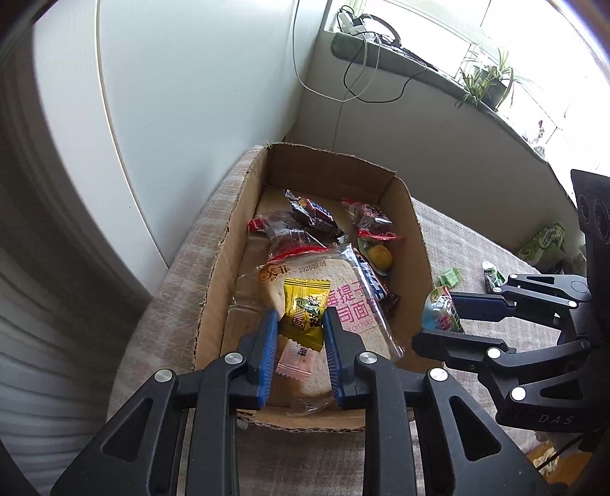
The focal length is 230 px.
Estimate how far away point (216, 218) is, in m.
0.247
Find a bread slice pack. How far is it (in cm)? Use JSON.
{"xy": [349, 289], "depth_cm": 17.4}
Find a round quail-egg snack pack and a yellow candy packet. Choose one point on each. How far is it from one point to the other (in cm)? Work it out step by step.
Round quail-egg snack pack: pixel (440, 309), depth ≈ 11.4 cm
Yellow candy packet: pixel (305, 309), depth ≈ 12.1 cm
Difference in the image plane ≈ 7.8 cm
Depth difference = 12.1 - 11.4 = 0.7 cm
Straight-line distance = √(difference in the image plane² + depth difference²) = √(7.8² + 0.7²) = 7.8 cm
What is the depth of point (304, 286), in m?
0.135
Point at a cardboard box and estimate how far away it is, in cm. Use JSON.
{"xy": [214, 290], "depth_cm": 14.8}
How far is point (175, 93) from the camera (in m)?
0.130
